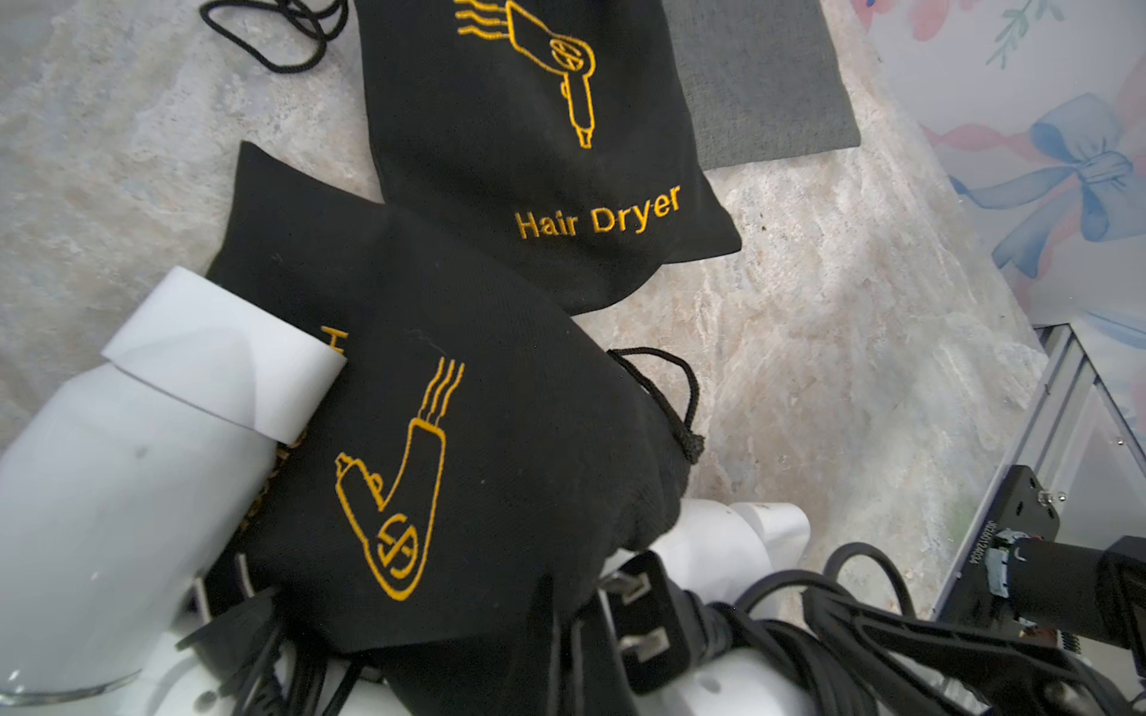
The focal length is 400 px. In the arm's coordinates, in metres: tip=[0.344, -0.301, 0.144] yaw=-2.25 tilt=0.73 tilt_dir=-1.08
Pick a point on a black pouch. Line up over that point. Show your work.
Black pouch: pixel (439, 431)
Where the gripper would land: (486, 511)
Error right in the picture ~ -0.029 m
Error up in the picture ~ 0.037 m
Picture right, in the arm's axes = (cos(yaw), sin(yaw)) = (cos(-2.25), sin(-2.25)) = (-0.628, -0.778)
Picture up, in the arm's axes = (-sin(yaw), cos(yaw)) = (0.778, -0.628)
Move = error right * picture right + error up * picture up = -0.029 * (-0.628, -0.778) + 0.037 * (0.778, -0.628) = (0.047, -0.001) m
Target = tip + move = (0.344, -0.301) + (0.047, -0.001) = (0.391, -0.302) m
Length of the move = sqrt(0.047**2 + (-0.001)**2) = 0.047 m
Lined up before moving (within 0.02 m)? 0.047 >= 0.02, so no
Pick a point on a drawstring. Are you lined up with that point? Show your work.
Drawstring: pixel (308, 31)
Where the gripper would land: (486, 511)
Error right in the picture ~ -0.103 m
Error up in the picture ~ 0.238 m
Picture right, in the arm's axes = (cos(yaw), sin(yaw)) = (cos(-2.25), sin(-2.25)) = (-0.628, -0.778)
Picture up, in the arm's axes = (-sin(yaw), cos(yaw)) = (0.778, -0.628)
Move = error right * picture right + error up * picture up = -0.103 * (-0.628, -0.778) + 0.238 * (0.778, -0.628) = (0.250, -0.069) m
Target = tip + move = (0.344, -0.301) + (0.250, -0.069) = (0.594, -0.370) m
Length of the move = sqrt(0.250**2 + (-0.069)**2) = 0.259 m
Lined up (within 0.02 m)? 0.259 >= 0.02, so no
